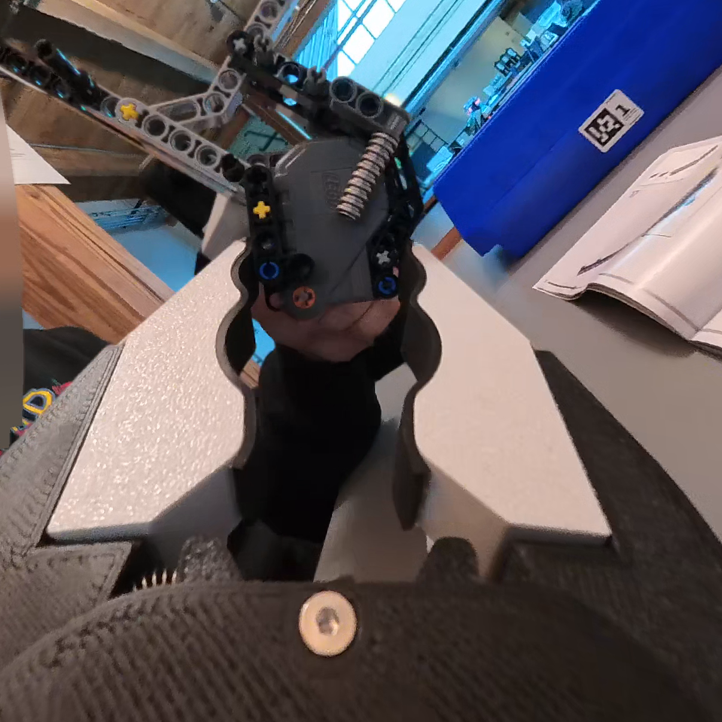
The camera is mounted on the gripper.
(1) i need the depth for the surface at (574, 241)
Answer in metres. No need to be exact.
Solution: 0.35m
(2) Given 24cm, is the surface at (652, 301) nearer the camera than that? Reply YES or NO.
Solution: YES
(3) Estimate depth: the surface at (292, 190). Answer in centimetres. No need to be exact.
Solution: 13cm
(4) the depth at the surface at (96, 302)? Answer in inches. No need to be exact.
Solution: 35in
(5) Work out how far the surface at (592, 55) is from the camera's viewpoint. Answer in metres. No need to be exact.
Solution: 0.36m
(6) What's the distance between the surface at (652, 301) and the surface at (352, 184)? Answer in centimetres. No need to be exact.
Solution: 12cm
